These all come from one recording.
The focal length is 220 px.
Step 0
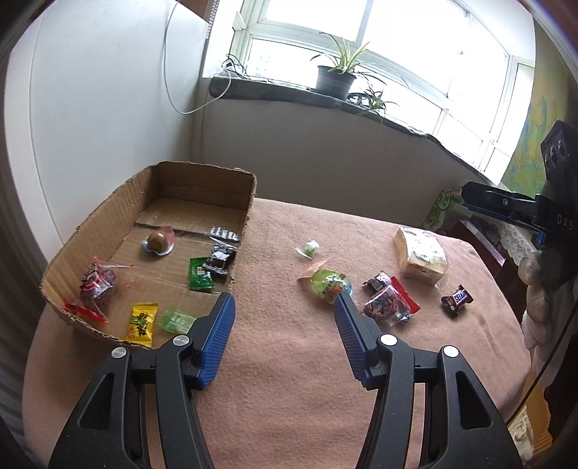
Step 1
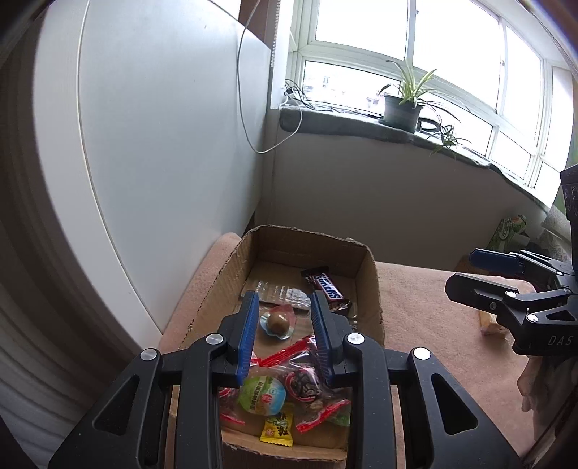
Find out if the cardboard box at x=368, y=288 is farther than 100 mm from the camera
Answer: Yes
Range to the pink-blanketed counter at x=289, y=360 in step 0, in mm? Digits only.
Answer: 180
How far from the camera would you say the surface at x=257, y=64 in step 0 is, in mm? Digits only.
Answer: 1111
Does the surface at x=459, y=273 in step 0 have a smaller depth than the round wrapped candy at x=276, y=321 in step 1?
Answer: No
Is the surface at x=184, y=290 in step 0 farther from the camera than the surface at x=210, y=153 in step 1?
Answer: No
